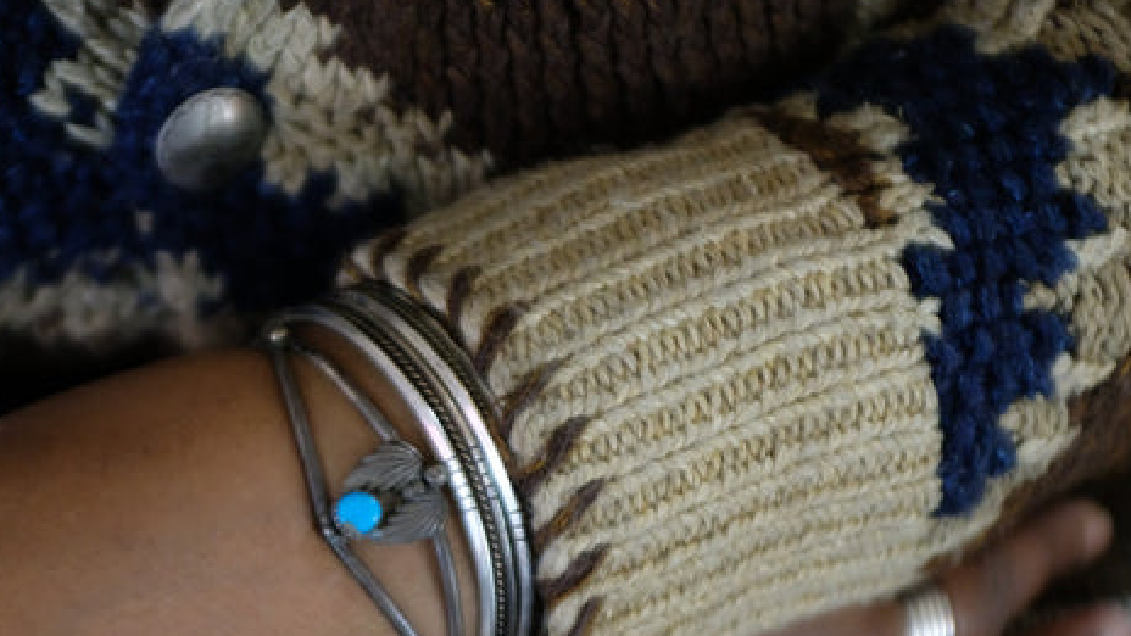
**Question:** Does the metal bead on sweater seen at <210, 137> fall at a range of less than 40 in from the camera?
**Answer:** Yes.

**Question:** Does the silver cuff bracelet seen at <418, 481> fall at a range of less than 9 in from the camera?
**Answer:** No.

**Question:** Does the point at <471, 498> fall at a range of less than 8 in from the camera?
**Answer:** No.

